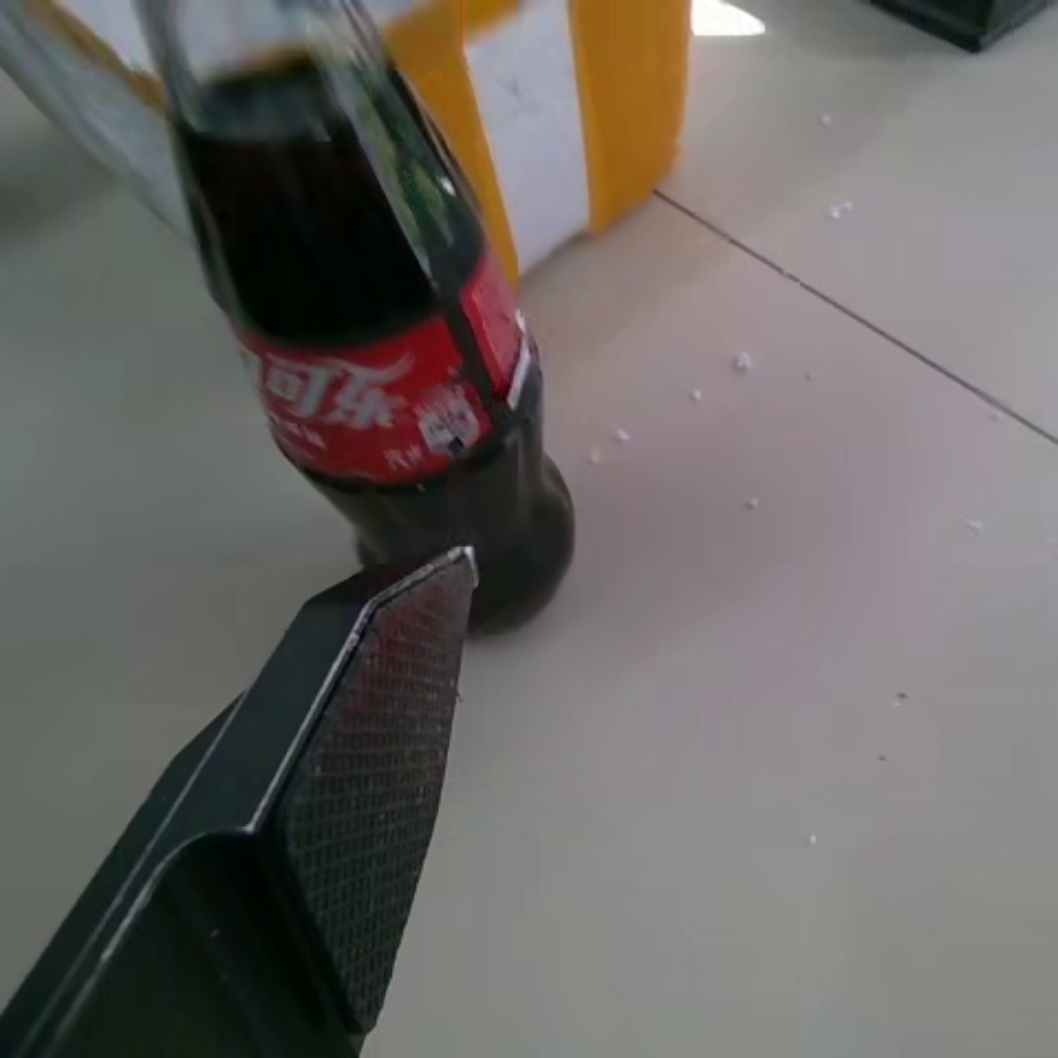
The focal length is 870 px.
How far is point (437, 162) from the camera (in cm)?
15.0
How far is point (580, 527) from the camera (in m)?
0.267
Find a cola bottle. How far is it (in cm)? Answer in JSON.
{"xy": [362, 292], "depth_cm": 14.7}
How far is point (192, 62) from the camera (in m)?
0.129
